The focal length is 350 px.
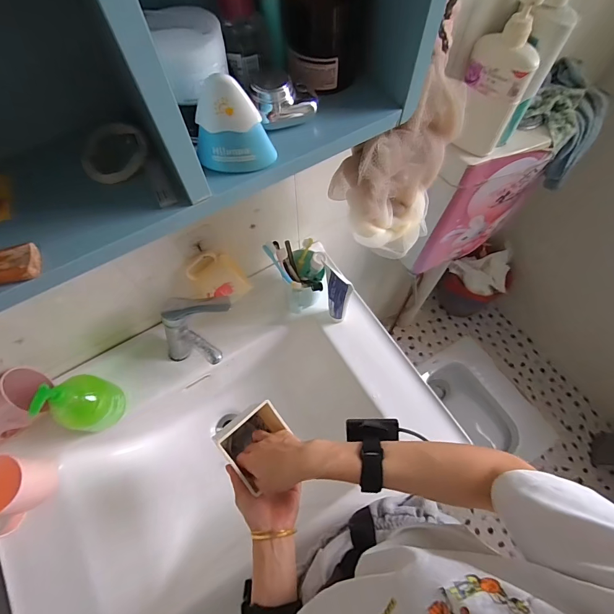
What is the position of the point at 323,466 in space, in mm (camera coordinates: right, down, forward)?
(19, 189, 418)

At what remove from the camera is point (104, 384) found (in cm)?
57.6

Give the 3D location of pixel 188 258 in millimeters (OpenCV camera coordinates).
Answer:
(-190, -78, 564)

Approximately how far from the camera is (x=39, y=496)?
21.29 inches

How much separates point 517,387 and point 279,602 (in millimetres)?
1340

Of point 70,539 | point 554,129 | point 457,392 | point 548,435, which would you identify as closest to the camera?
point 70,539

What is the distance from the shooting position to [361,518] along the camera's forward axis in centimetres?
47.8

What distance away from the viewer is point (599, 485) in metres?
1.254

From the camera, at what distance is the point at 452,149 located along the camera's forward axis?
2.156 feet

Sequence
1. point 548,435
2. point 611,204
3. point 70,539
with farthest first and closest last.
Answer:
point 548,435 > point 611,204 > point 70,539

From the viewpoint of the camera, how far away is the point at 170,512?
2.075 ft

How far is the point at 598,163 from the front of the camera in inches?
42.49

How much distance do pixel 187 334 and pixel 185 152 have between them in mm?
389

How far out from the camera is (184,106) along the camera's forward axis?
0.928 ft

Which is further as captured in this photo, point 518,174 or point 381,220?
point 518,174

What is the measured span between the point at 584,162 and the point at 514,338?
70.4 centimetres

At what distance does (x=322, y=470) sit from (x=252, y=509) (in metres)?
0.122

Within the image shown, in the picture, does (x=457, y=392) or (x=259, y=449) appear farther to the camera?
(x=457, y=392)

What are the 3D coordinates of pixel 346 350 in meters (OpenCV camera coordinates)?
(0.076, 0.083, 0.670)

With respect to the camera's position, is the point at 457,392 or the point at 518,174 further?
the point at 457,392

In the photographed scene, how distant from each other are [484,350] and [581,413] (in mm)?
410

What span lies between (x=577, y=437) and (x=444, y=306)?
68.4 centimetres

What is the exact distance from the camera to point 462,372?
1483mm
